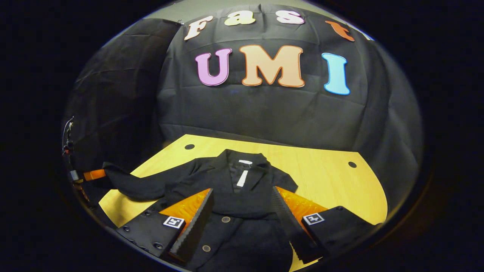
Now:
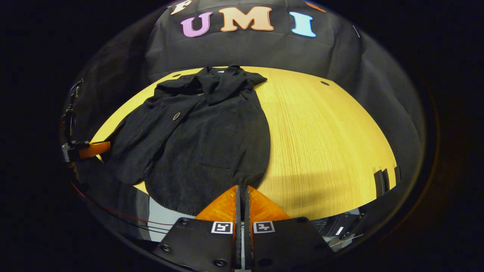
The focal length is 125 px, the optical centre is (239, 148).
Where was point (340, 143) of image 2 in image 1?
out of view
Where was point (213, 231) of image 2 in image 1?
on the gripper
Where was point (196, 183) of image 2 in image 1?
out of view
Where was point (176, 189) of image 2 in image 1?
out of view
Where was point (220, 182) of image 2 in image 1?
out of view
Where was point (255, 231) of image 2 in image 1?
on the gripper
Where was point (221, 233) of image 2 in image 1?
on the gripper
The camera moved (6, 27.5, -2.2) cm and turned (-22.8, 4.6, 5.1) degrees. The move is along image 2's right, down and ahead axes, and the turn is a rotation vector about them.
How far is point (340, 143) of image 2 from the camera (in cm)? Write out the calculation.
In image 1: out of view, so can't triangulate
Depth ≈ 19.1 cm
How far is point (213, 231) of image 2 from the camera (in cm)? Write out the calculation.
In image 1: it moves with the camera, so can't triangulate
Depth ≈ 5.9 cm
